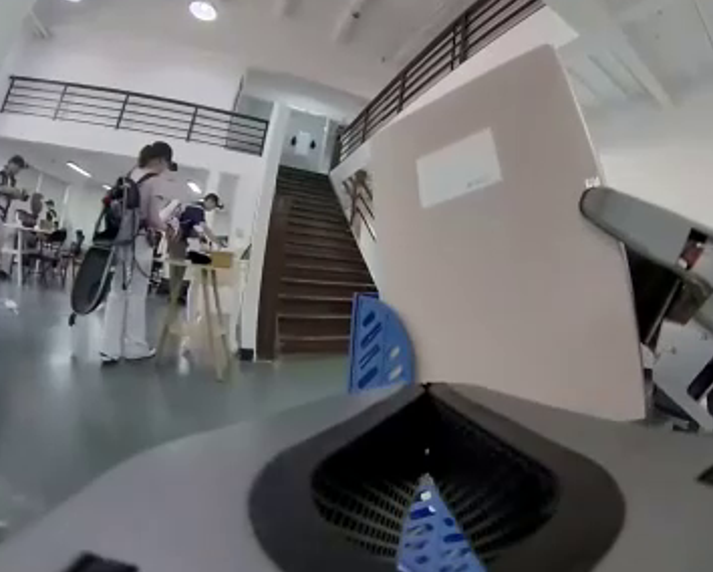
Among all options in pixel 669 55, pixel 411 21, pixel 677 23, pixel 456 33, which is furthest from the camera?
pixel 411 21

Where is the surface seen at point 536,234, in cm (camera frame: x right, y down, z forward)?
(13.9, -3.7, 20.6)

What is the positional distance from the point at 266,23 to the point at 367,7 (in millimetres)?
2408

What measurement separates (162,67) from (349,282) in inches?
245.85

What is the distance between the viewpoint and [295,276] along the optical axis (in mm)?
3503

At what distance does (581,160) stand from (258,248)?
2408 mm

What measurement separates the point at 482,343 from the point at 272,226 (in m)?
2.37

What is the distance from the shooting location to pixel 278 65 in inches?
233.97

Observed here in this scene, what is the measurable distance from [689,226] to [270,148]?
2692 millimetres

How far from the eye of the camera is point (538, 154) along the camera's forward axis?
7.94 inches

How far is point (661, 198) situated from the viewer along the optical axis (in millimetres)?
1644

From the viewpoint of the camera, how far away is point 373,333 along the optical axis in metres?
0.35

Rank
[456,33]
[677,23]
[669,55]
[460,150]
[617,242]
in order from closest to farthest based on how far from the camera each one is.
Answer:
1. [617,242]
2. [460,150]
3. [677,23]
4. [669,55]
5. [456,33]

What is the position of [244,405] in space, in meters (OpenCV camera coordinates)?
(-0.653, 0.696, 1.760)

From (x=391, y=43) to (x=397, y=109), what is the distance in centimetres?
396.2

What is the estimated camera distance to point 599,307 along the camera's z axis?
0.572 feet

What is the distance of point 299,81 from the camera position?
633.7 centimetres

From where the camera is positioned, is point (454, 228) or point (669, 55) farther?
point (669, 55)

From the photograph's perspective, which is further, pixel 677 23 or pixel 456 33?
pixel 456 33

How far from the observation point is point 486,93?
23.3 cm

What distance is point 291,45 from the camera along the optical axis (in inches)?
229.54

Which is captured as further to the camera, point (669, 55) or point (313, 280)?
point (313, 280)

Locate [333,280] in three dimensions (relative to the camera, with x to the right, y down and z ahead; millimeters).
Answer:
(-271, -56, 3607)
